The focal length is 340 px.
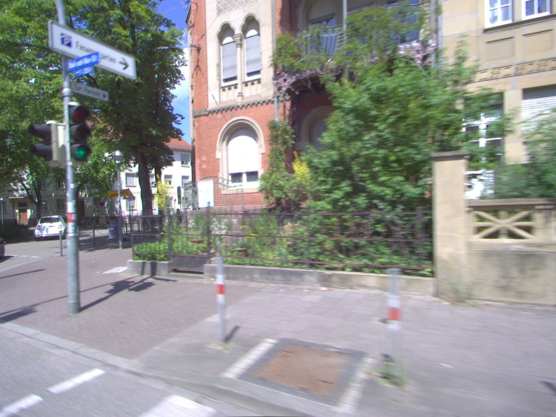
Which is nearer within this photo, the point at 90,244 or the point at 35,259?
the point at 35,259

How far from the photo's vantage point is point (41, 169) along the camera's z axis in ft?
85.6

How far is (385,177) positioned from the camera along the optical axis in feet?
18.7

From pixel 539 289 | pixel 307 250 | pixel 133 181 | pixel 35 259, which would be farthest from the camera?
pixel 133 181

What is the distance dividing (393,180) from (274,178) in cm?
449

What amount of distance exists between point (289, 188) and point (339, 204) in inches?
156

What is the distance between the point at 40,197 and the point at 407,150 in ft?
164

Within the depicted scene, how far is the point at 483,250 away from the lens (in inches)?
193

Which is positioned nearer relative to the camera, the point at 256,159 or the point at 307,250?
the point at 307,250

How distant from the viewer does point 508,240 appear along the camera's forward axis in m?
4.85

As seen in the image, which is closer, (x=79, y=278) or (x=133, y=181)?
(x=79, y=278)

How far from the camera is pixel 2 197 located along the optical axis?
4748 cm

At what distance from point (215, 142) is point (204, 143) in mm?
522

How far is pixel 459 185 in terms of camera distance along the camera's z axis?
16.3 ft

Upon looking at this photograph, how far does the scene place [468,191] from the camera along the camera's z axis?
16.4 feet

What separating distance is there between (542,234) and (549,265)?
1.29 feet

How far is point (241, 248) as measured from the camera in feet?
24.9

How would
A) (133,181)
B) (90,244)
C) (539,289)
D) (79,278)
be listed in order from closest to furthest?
(539,289) → (79,278) → (90,244) → (133,181)

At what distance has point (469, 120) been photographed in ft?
19.0

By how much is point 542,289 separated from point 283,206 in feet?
22.0

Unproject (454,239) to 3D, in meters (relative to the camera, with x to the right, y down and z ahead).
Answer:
(2.53, 0.43, 5.02)

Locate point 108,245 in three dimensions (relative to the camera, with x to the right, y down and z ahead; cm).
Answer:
(-785, 164, 1542)

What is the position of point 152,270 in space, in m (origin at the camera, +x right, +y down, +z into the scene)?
(-2.82, 1.32, 7.47)
